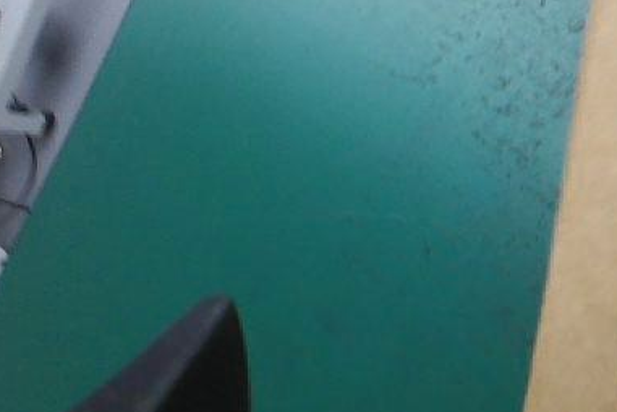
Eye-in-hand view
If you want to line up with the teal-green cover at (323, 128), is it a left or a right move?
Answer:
left
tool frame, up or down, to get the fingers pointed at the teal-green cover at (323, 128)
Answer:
down
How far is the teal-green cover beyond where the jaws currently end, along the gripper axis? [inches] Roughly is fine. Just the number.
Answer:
14
